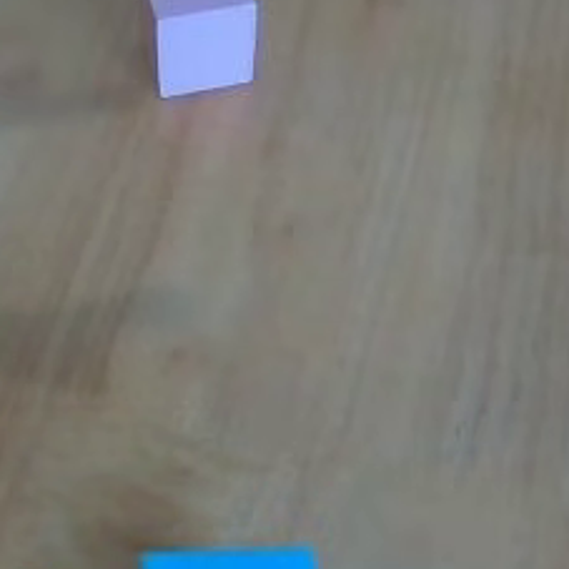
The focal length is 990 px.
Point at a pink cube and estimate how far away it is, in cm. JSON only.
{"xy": [204, 8], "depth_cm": 29.0}
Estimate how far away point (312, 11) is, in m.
0.334
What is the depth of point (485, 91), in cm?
31.3
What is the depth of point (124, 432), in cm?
25.3
